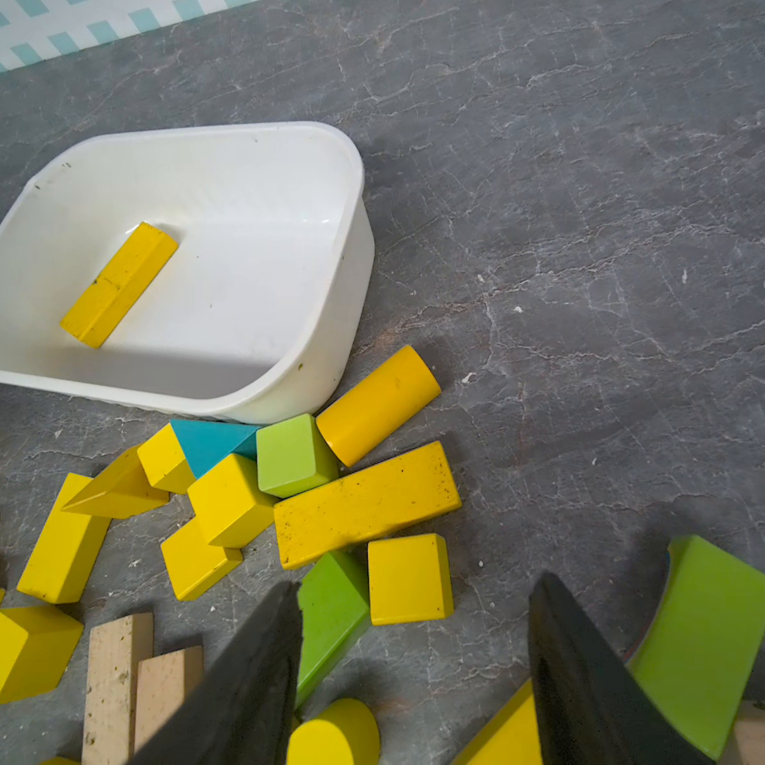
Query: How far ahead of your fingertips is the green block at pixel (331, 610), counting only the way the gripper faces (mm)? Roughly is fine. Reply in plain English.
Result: I'd say 55 mm.
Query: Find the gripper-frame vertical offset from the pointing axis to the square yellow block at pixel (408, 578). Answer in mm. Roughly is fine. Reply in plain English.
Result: Go 61 mm down.
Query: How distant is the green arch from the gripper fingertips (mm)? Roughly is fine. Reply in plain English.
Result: Roughly 118 mm.
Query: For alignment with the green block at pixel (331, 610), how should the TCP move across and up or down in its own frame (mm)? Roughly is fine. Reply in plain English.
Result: Shift 33 mm left and 75 mm down.
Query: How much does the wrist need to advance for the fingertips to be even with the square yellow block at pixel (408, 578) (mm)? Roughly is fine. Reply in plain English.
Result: That'd be 58 mm.
